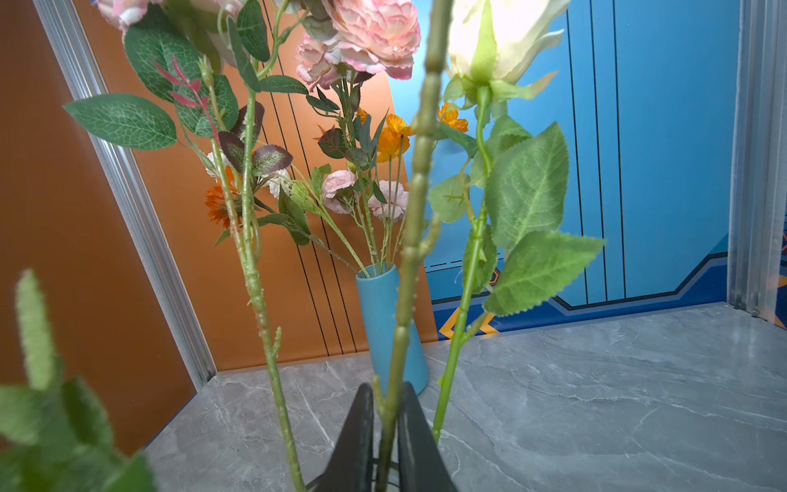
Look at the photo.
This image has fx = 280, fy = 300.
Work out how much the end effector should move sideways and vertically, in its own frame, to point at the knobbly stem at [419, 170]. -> right by 0.4 in / up by 2.8 in
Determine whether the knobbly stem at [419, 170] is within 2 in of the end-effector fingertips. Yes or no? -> no
